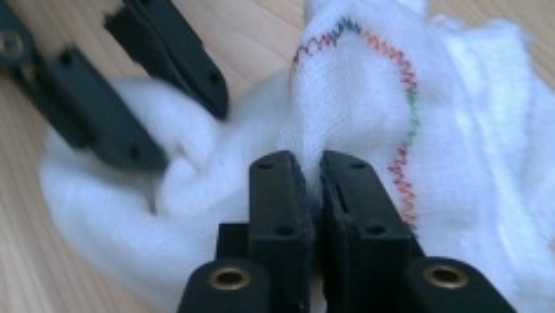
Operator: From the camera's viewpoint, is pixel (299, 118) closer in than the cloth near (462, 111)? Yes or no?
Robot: yes
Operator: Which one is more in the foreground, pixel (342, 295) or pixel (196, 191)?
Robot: pixel (342, 295)
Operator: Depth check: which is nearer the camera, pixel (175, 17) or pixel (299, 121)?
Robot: pixel (299, 121)
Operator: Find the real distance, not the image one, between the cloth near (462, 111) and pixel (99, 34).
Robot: 13cm
